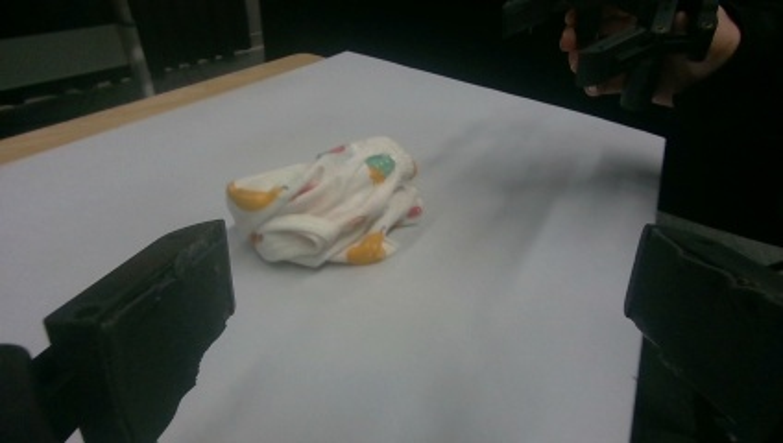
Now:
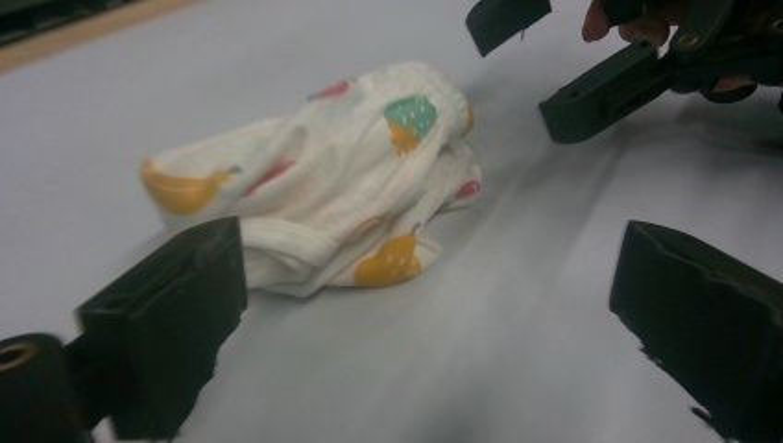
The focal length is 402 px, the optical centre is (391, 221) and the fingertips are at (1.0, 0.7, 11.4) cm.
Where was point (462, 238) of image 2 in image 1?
[411, 241]
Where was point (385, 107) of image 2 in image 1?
[366, 159]
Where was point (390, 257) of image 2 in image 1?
[368, 245]
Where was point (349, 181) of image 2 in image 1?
[347, 196]
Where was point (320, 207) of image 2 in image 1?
[331, 209]
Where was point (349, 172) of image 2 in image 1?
[347, 191]
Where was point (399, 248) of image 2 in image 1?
[373, 240]
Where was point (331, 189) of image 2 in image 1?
[337, 200]
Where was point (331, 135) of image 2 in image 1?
[337, 171]
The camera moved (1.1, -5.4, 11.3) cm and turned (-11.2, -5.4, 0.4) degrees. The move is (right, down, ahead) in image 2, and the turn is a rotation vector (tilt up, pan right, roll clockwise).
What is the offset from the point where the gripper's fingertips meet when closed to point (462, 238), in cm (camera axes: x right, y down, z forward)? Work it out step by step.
Match in image 1: (411, 241)
Lens distortion: small
Corrected for the turn = (411, 241) rotated by (11.2, 5.4, -0.4) degrees = (450, 161)
Disparity in y = 161 - 238 = -77 px
Pixels from centre = 161 - 221 = -60 px
Depth = (focal length * move down - pixels from centre * move ahead) / disparity = (402 * (-5.4) - (-60) * 11.3) / (-77) = (-2170.8 - (-678)) / (-77) = -1492.8 / (-77) = 19.4 cm
Right of the camera = (x - centre x) * depth / focal length = (462 - 391) * 19.4 / 402 = 3.4 cm
Down from the camera = (y - centre y) * depth / focal length = (238 - 221) * 19.4 / 402 = 0.8 cm
Offset = (right, down, depth) - fingertips = (3.4, 0.8, 19.4) - (1.0, 0.7, 11.4) = (2.4, 0.1, 8.0) cm
Is that point where the fingertips would close? no
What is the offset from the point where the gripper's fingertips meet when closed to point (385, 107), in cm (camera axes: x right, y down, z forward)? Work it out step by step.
Match in image 1: (366, 159)
Lens distortion: small
Corrected for the turn = (366, 159) rotated by (11.2, 5.4, -0.4) degrees = (403, 75)
Disparity in y = 75 - 107 = -32 px
Pixels from centre = 75 - 221 = -146 px
Depth = (focal length * move down - pixels from centre * move ahead) / disparity = (402 * (-5.4) - (-146) * 11.3) / (-32) = (-2170.8 - (-1649.8)) / (-32) = -521 / (-32) = 16.3 cm
Right of the camera = (x - centre x) * depth / focal length = (385 - 391) * 16.3 / 402 = -0.2 cm
Down from the camera = (y - centre y) * depth / focal length = (107 - 221) * 16.3 / 402 = -4.6 cm
Offset = (right, down, depth) - fingertips = (-0.2, -4.6, 16.3) - (1.0, 0.7, 11.4) = (-1.2, -5.3, 4.9) cm
Is that point where the fingertips would close? no
